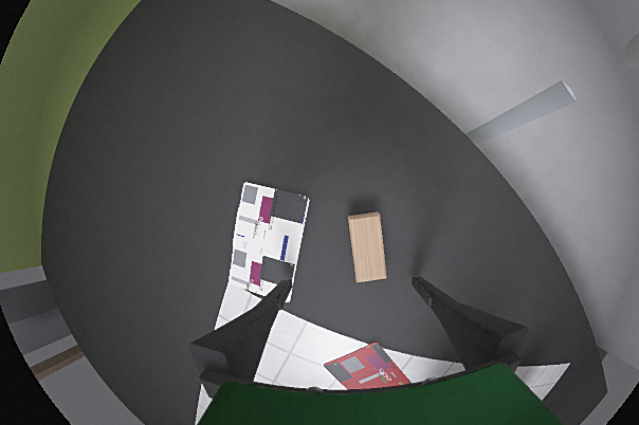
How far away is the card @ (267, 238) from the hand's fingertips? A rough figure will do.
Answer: approximately 0.07 m
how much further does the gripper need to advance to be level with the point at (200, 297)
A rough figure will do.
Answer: approximately 0.01 m
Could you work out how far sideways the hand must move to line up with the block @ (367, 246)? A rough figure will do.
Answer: right: 0.01 m
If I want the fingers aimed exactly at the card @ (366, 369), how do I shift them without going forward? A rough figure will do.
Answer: right: 0.01 m; down: 0.09 m
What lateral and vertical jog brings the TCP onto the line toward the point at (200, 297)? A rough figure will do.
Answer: left: 0.14 m; down: 0.03 m
